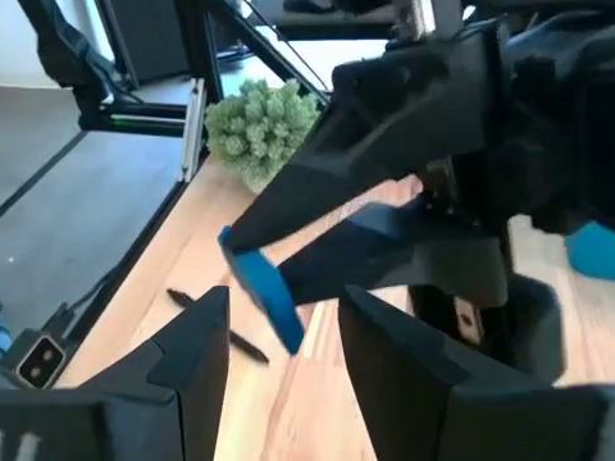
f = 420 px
[request] Tell me the along-axis distance from the gripper's tips to the teal bin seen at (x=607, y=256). (in inches)
[reply] 10.5in
[request] Tell me the along-axis distance from the gripper's tips to the blue eraser seen at (x=258, y=275). (in inches)
[reply] 0.3in
[request] Shift needed to aim at the blue eraser seen at (x=258, y=275), excluding any forward motion in inches?
[reply] 0.3in left, 0.1in up
[request] Does aligning the hand with the teal bin involve moving right?
[reply] yes
